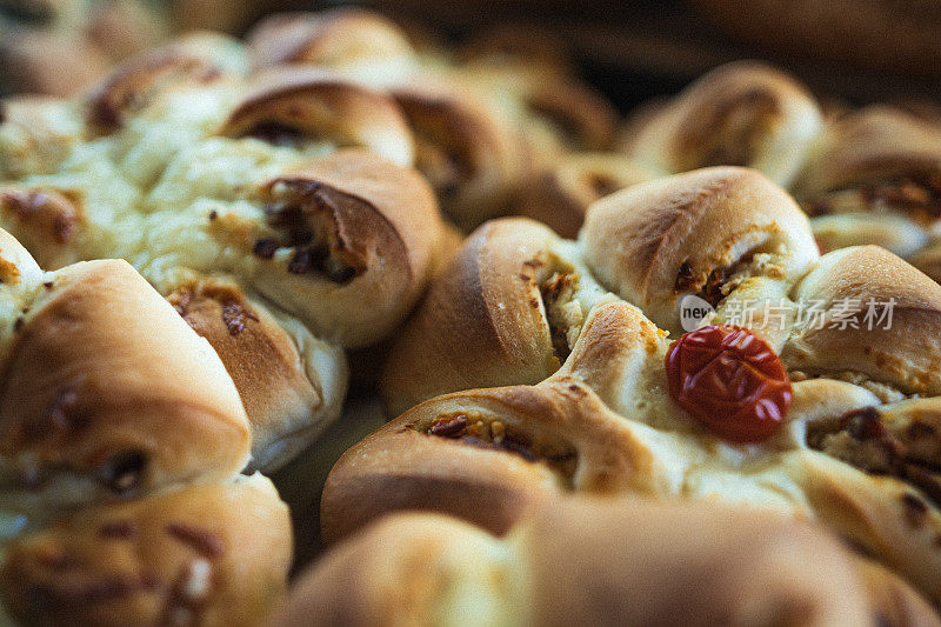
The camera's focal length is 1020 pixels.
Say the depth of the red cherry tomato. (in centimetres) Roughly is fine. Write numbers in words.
Eighteen centimetres.
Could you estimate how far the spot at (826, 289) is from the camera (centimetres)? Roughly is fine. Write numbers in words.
Nineteen centimetres.
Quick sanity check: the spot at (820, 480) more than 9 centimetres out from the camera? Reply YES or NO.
YES.
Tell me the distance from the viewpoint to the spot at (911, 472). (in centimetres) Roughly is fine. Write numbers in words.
Seventeen centimetres.
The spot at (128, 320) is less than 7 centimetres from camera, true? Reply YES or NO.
NO.
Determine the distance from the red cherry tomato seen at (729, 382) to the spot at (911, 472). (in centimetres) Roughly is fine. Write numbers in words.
Three centimetres.
